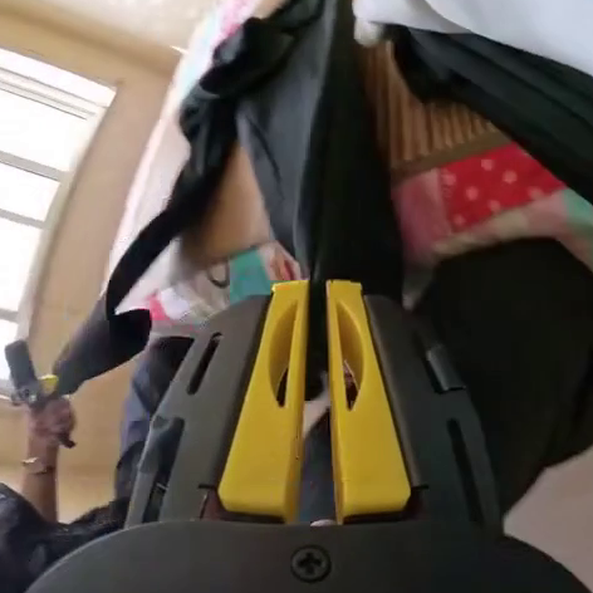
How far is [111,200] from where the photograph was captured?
1.654 meters

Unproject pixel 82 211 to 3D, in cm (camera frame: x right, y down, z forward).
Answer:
(-109.7, -42.9, 157.5)

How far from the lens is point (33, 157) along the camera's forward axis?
5.223ft

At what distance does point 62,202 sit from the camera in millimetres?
1521

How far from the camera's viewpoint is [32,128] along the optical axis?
159.0 cm

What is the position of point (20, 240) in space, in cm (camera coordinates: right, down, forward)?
(-145.9, -29.0, 151.1)

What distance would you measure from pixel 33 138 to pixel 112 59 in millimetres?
662

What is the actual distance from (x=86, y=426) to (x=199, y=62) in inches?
68.98

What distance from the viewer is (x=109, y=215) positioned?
5.400 ft

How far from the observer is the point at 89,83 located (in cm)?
161.3

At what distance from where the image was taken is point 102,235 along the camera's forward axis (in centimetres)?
162.0

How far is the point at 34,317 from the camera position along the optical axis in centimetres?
143.5

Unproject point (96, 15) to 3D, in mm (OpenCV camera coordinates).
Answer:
(-1151, -1574, 1411)

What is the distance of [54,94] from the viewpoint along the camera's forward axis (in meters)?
1.630
